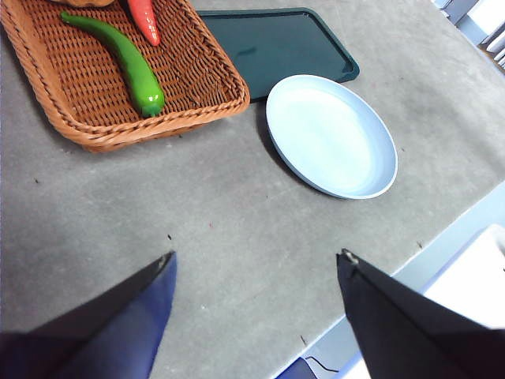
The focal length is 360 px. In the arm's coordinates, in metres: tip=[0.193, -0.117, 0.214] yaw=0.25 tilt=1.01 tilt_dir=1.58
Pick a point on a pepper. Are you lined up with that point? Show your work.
Pepper: pixel (136, 66)
Going straight down, the gripper lands at: (167, 369)
Offset right in the image: about -0.078 m
Offset up in the image: about 0.269 m
Image right, in the arm's axes = (cos(yaw), sin(yaw)) = (cos(0.25), sin(0.25)) = (0.969, 0.247)
Image up, in the arm's axes = (-sin(yaw), cos(yaw)) = (-0.247, 0.969)
Move = offset right * image right + offset up * image up = -0.078 * (0.969, 0.247) + 0.269 * (-0.247, 0.969) = (-0.142, 0.241) m
Goal = tip + move = (0.193, -0.117) + (-0.142, 0.241) = (0.051, 0.124) m
Length of the move = sqrt((-0.142)^2 + 0.241^2) = 0.280 m
Lined up (within 0.02 m)? 0.280 >= 0.02, so no
